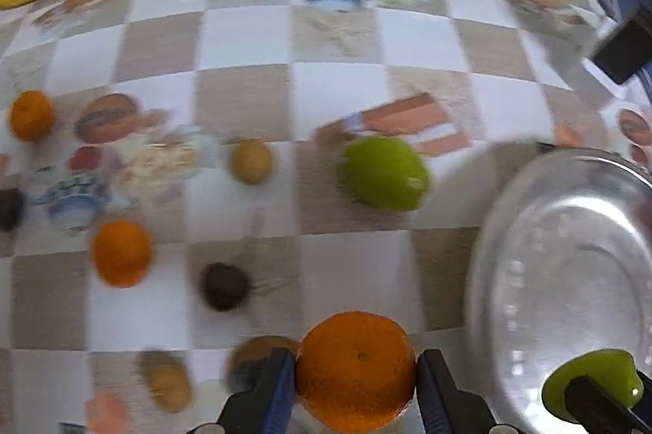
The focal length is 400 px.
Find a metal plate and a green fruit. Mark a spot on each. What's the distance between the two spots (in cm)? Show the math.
Metal plate: pixel (585, 257), depth ≈ 25.5 cm
Green fruit: pixel (382, 169), depth ≈ 21.2 cm
Offset across the image ≈ 16.0 cm
Depth offset = 25.5 − 21.2 = 4.3 cm
Straight-line distance = √(offset across the image² + depth offset²) = √(16.0² + 4.3²) = 16.6 cm
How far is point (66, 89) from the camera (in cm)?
22.8
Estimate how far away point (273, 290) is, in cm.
22.2
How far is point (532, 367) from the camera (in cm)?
23.1
